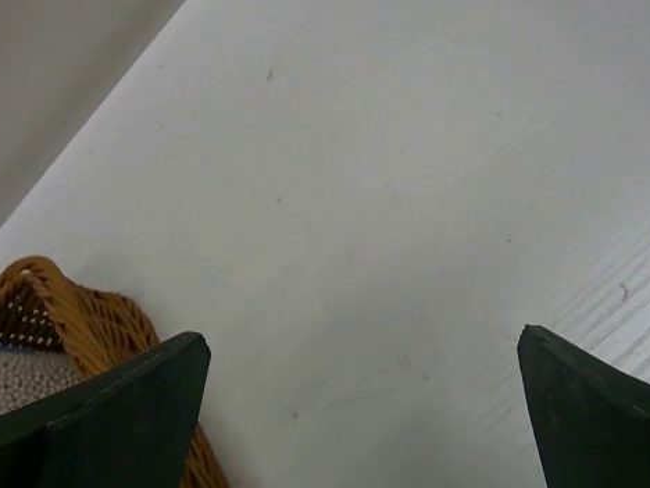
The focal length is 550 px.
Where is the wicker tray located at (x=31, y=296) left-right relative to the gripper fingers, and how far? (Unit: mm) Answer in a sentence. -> It comes to 195 millimetres left.
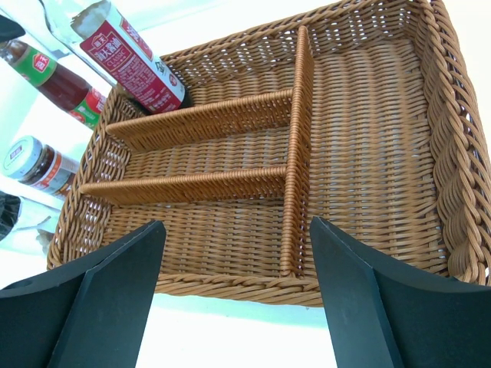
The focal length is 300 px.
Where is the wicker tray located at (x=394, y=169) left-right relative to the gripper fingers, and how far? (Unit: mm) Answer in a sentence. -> It comes to 136 millimetres right.
